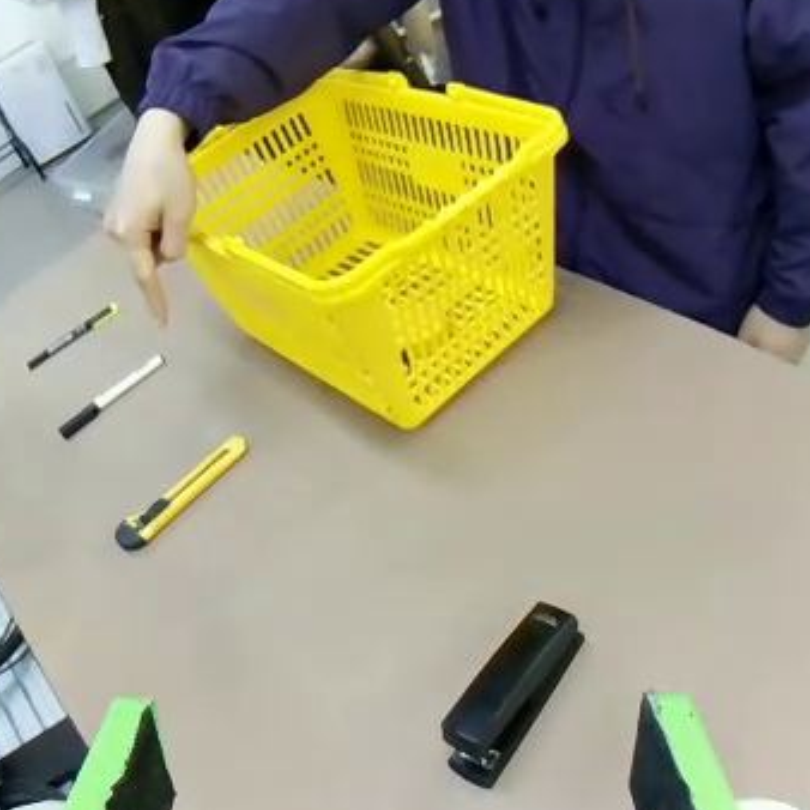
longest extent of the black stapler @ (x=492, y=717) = 12.0 centimeters
